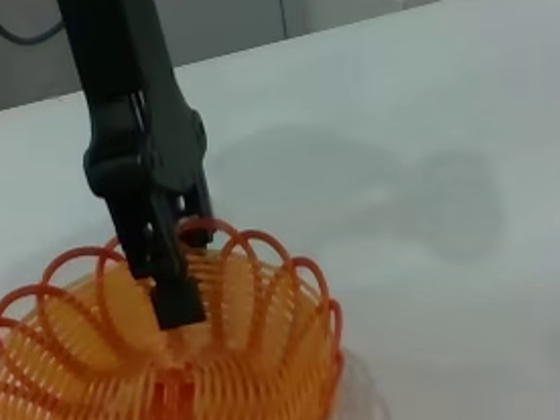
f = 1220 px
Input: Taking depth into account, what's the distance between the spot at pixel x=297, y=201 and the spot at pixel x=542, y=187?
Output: Around 12.3 centimeters.
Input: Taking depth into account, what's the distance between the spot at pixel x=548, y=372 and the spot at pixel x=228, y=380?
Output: Around 13.3 centimeters.
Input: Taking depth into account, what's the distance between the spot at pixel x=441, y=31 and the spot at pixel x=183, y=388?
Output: Around 41.8 centimeters.
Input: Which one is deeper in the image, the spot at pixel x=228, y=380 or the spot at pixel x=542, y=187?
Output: The spot at pixel x=542, y=187.
